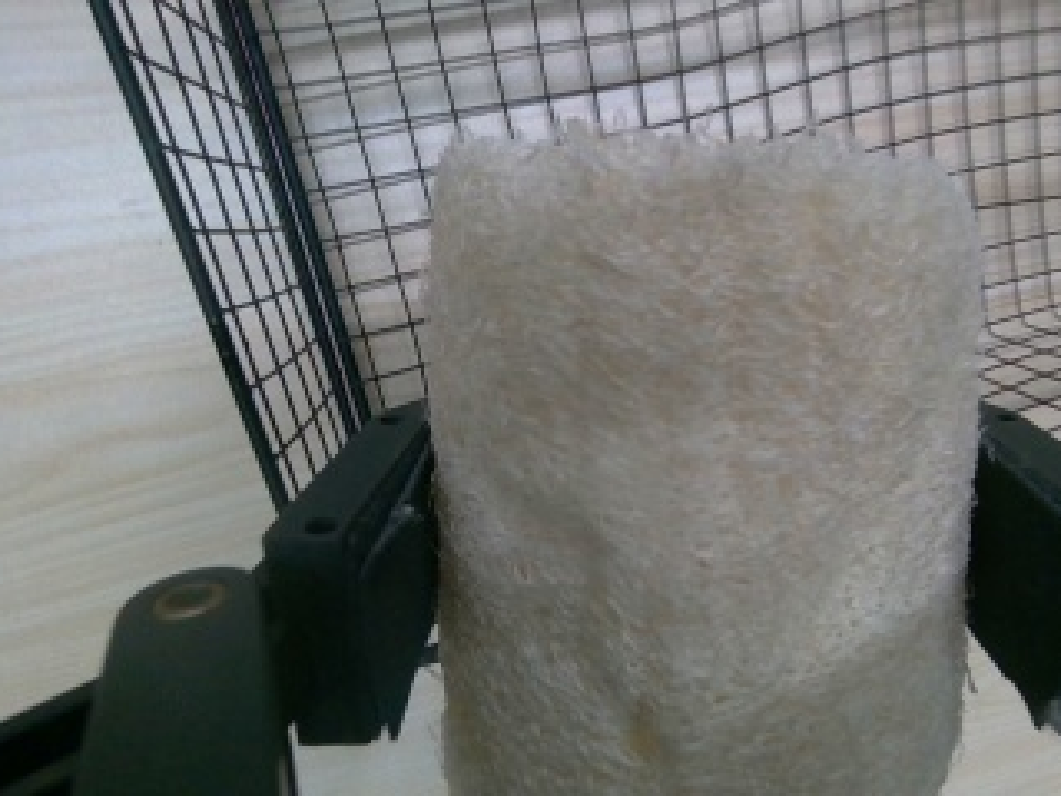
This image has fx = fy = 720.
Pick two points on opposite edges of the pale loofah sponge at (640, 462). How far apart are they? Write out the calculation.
Physical span ≈ 5.8 cm
Opposite edges: (439, 462), (973, 462)
Span in the image = 973 − 439 = 534 px
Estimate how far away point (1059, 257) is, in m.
0.246
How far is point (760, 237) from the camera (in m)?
0.065
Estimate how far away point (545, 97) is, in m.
0.196
